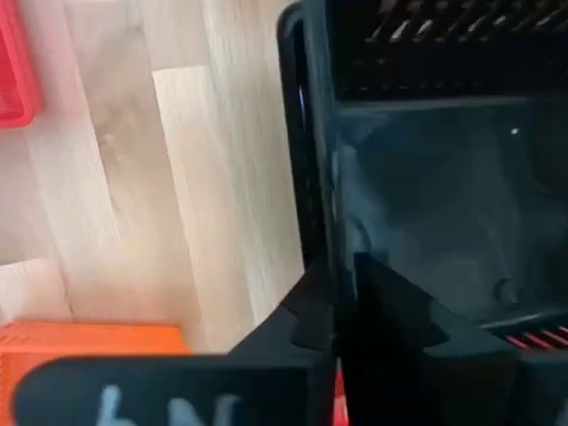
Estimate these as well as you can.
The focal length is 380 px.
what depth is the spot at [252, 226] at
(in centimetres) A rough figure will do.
32 cm
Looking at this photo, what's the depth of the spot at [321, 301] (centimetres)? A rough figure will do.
8 cm
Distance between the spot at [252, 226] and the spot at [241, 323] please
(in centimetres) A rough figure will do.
9 cm
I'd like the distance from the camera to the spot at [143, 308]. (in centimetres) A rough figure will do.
32 cm
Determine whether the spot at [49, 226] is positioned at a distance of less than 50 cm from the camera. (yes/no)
yes
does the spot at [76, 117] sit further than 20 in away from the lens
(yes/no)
no
